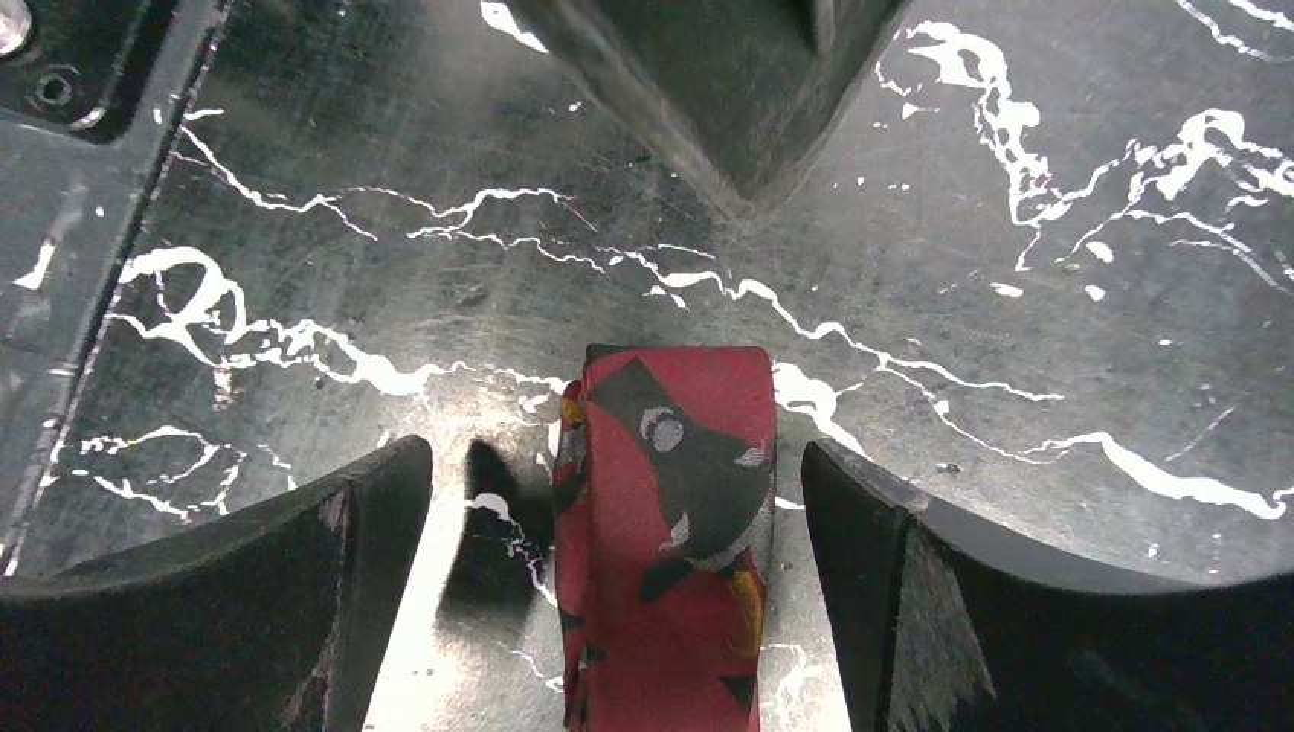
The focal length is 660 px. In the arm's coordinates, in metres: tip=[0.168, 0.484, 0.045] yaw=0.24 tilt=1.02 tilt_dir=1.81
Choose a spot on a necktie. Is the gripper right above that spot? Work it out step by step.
Necktie: pixel (663, 473)
Going straight down, the gripper lands at: (613, 450)
Gap right in the image ≈ 0.010 m
Gap up in the image ≈ -0.005 m
Image right, in the arm's axes = (cos(yaw), sin(yaw)) = (cos(0.24), sin(0.24)) = (0.971, 0.238)
Image up, in the arm's axes = (-sin(yaw), cos(yaw)) = (-0.238, 0.971)
Move = gap right × image right + gap up × image up = 0.010 × (0.971, 0.238) + (-0.005) × (-0.238, 0.971) = (0.011, -0.002) m
Goal = tip + move = (0.168, 0.484) + (0.011, -0.002) = (0.179, 0.482) m
Distance to move = √(0.011² + (-0.002)²) = 0.011 m
Lined up (within 0.02 m)? 0.011 < 0.02, so yes
